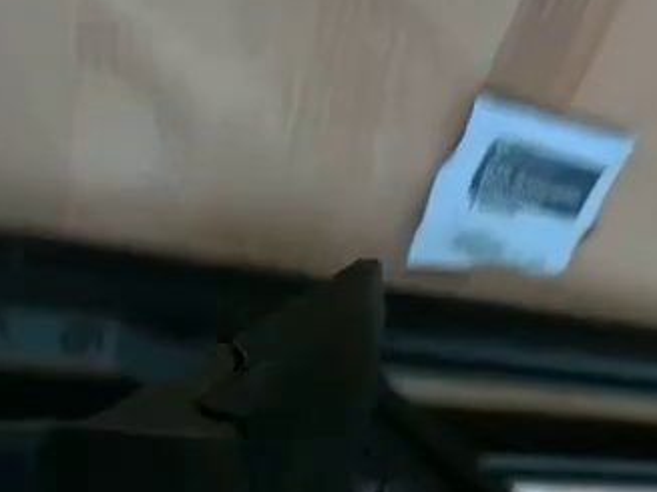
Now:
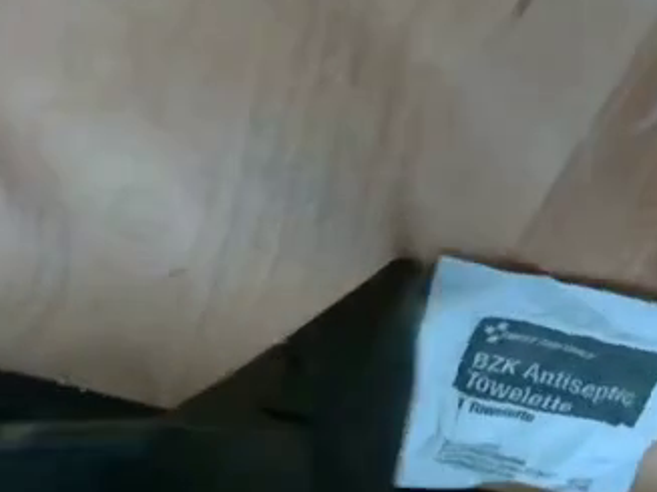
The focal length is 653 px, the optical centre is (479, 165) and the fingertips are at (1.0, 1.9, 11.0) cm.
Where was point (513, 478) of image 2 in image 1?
[497, 258]
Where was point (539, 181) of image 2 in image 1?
[480, 70]
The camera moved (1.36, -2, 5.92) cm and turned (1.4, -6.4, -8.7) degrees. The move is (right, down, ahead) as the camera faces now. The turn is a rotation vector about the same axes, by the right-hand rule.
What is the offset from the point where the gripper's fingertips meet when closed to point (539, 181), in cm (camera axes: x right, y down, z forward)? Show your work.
In image 1: (480, 70)
Lens distortion: small
With the camera's turn undone = (480, 70) rotated by (-1.4, 6.4, 8.7) degrees = (566, 92)
Disparity in y = 92 - 181 = -89 px
Pixels from centre = 92 - 165 = -73 px
Depth = (focal length * move down - pixels from centre * move ahead) / disparity = (653 * (-2) - (-73) * 5.92) / (-89) = (-1306 - (-432.16)) / (-89) = -873.84 / (-89) = 9.8 cm
Right of the camera = (x - centre x) * depth / focal length = (539 - 479) * 9.8 / 653 = 0.9 cm
Down from the camera = (y - centre y) * depth / focal length = (181 - 165) * 9.8 / 653 = 0.2 cm
From the fingertips = (right, down, depth) - fingertips = (0.9, 0.2, 9.8) - (1.0, 1.9, 11.0) = (-0.1, -1.7, -1.2) cm
If I closed now, would that point be between the fingertips? no
